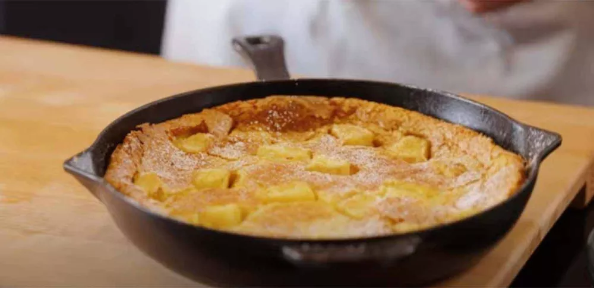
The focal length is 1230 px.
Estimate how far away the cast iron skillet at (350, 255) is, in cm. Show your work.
Endpoints: (63, 168), (538, 168)
Physical size ≈ 27.6 cm
Apparent size = 538 - 63 = 475 px
Depth = focal length · physical size / apparent size = 1230 · 27.6 / 475 = 71.5 cm
